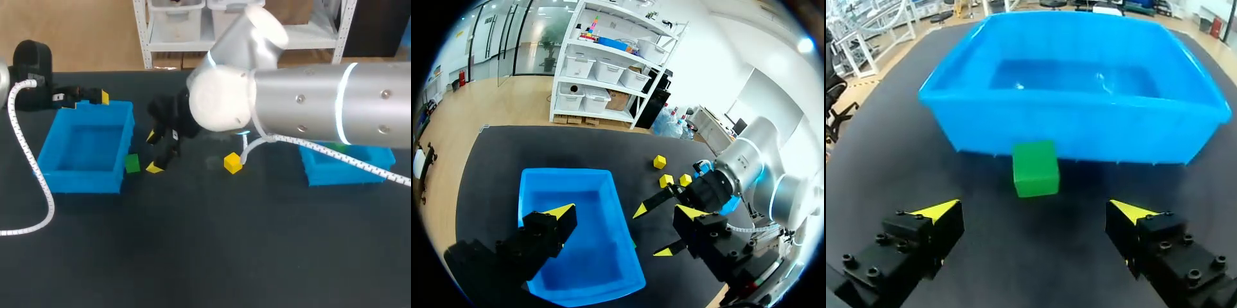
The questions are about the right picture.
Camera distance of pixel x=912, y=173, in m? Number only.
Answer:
0.170
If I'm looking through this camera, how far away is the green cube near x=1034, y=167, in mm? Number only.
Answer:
133
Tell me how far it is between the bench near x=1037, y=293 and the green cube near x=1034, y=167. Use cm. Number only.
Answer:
8.6
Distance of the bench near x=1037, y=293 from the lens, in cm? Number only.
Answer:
10.7
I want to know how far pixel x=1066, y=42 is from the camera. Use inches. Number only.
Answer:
8.9
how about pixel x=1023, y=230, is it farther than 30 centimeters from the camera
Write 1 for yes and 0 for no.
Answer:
0
